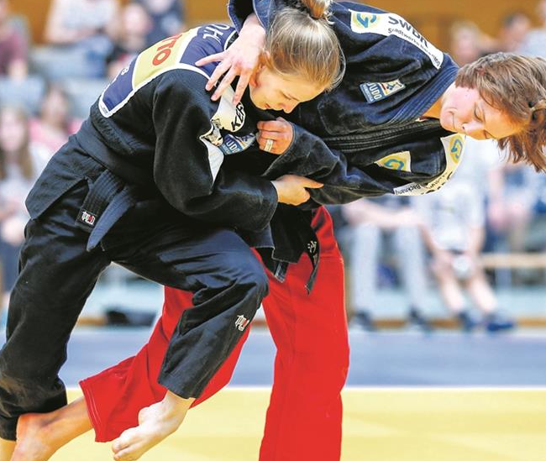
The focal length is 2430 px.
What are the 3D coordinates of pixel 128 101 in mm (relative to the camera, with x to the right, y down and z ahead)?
(-362, -323, 6080)

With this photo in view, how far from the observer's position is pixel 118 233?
6.22 metres

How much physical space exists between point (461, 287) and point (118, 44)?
453 centimetres

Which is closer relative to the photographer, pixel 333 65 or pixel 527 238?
pixel 333 65

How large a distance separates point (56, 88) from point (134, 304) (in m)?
1.83

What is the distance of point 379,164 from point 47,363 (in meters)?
1.05

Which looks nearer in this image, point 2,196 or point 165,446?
point 165,446

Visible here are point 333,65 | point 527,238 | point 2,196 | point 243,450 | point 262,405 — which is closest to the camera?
point 333,65

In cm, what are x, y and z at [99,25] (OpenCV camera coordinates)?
(-164, -193, 2295)

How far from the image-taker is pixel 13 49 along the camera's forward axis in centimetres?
2170

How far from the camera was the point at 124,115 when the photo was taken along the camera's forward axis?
613cm

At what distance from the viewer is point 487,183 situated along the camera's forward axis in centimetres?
1904

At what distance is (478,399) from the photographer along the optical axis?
1152cm

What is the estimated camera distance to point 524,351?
15.4 metres

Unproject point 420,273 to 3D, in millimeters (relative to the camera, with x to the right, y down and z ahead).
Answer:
(1072, 312, 17715)

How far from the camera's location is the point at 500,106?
19.9ft

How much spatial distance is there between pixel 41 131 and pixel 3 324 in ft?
7.40

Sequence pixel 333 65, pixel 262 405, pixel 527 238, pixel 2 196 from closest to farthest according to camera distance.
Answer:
1. pixel 333 65
2. pixel 262 405
3. pixel 2 196
4. pixel 527 238

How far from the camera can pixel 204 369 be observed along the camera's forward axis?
5926 millimetres

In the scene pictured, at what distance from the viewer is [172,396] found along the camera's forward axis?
5.92 meters

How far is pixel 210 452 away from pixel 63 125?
386 inches

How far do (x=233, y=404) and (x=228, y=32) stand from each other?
199 inches

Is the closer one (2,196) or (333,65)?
(333,65)
